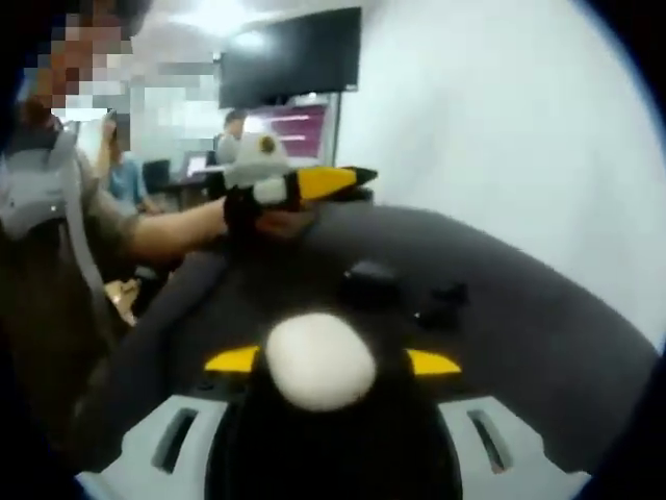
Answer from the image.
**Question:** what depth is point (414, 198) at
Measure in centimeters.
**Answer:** about 95.3cm

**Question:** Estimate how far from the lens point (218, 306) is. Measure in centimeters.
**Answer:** about 15.8cm

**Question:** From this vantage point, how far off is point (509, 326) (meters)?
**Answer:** about 0.149m

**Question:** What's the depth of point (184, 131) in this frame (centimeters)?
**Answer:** about 201.8cm

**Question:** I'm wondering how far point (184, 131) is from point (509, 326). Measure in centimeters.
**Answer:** about 319.0cm

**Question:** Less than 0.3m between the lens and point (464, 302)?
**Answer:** yes

